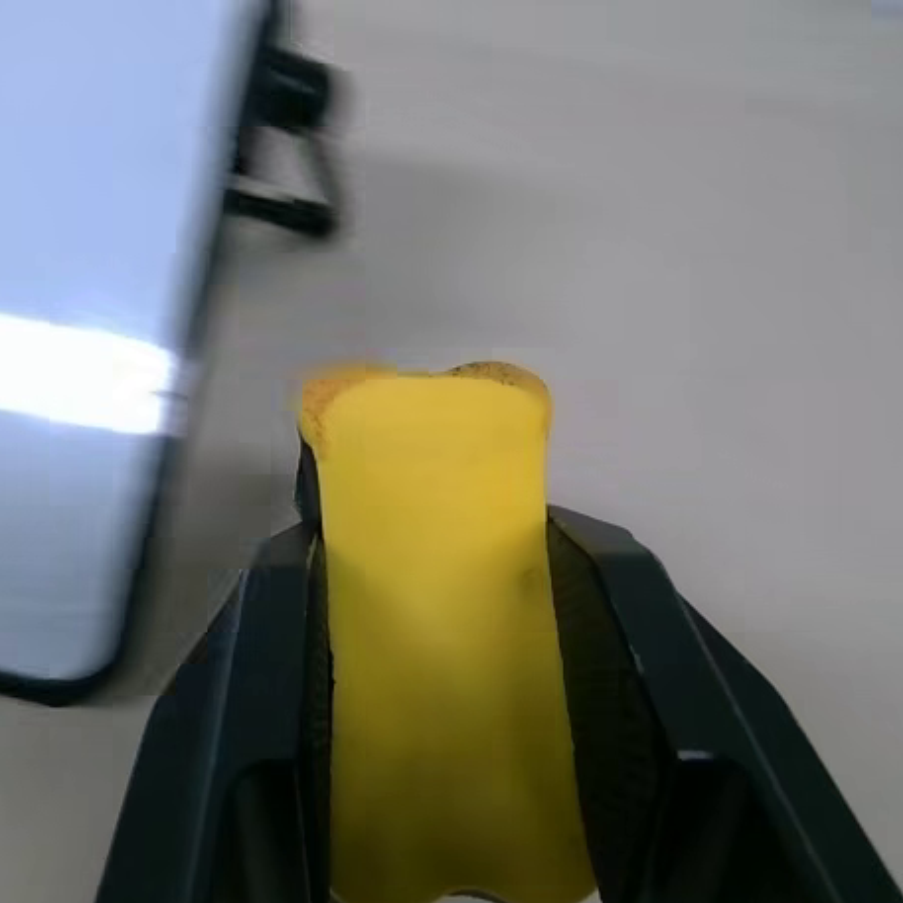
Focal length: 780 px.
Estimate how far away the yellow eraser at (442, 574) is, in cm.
8.7
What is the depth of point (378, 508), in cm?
9.0
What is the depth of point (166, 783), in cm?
6.0
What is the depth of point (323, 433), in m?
0.095
